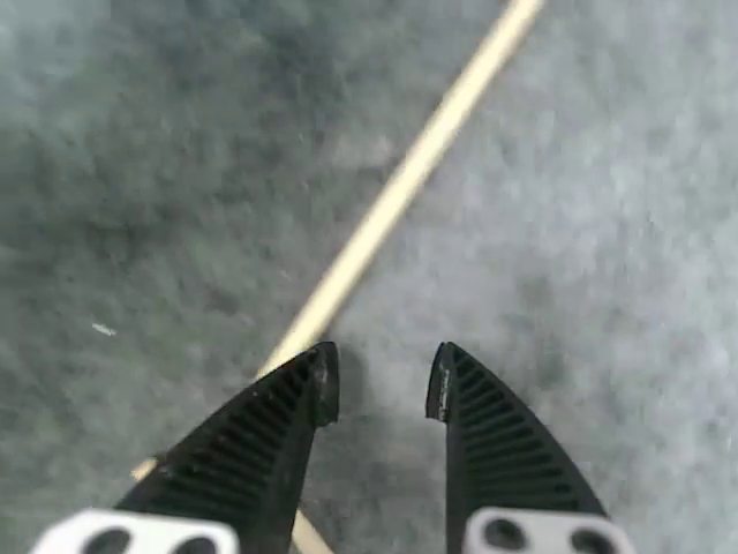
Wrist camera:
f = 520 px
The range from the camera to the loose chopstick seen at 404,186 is 126 millimetres.
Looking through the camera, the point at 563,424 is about 142 millimetres away.
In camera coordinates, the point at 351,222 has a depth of 127 millimetres.
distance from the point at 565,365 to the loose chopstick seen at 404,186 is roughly 65 millimetres
